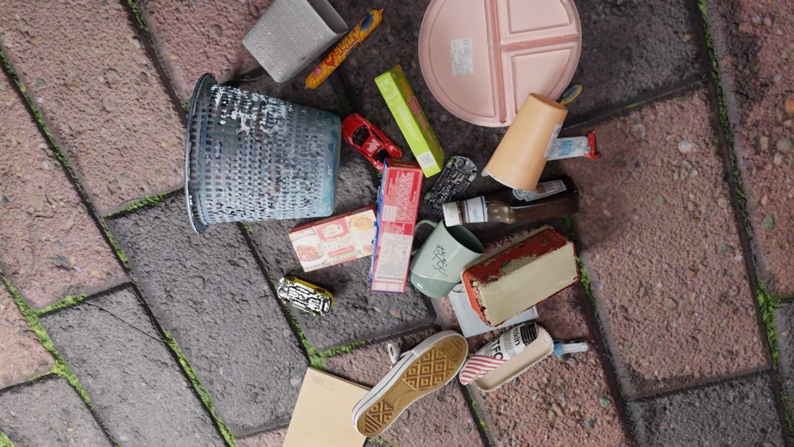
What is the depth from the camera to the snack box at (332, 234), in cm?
94.2
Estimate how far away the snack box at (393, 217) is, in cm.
87.9
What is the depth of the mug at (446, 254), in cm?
90.3
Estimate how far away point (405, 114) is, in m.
0.812
